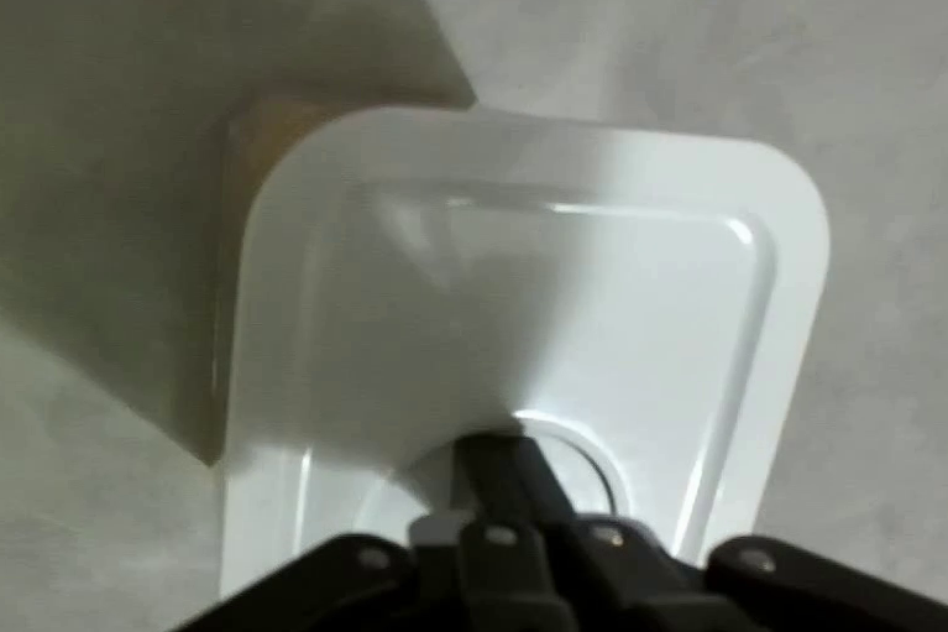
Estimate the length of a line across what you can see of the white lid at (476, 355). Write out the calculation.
Physical size ≈ 10.7 cm
Edges: (233, 349), (800, 364)
Size in the image = √((800 - 233)² + (364 - 349)²) = 567 px
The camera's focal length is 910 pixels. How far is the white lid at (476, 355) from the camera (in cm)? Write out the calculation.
Distance from the camera = focal length · physical size / size in the image = 910 · 10.7 / 567 = 17.2 cm
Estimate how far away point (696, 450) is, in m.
0.177
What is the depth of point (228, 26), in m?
0.281
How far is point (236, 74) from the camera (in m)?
0.287
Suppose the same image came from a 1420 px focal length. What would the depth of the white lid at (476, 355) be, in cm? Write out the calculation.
Distance from the camera = focal length · physical size / size in the image = 1420 · 10.7 / 567 = 26.8 cm
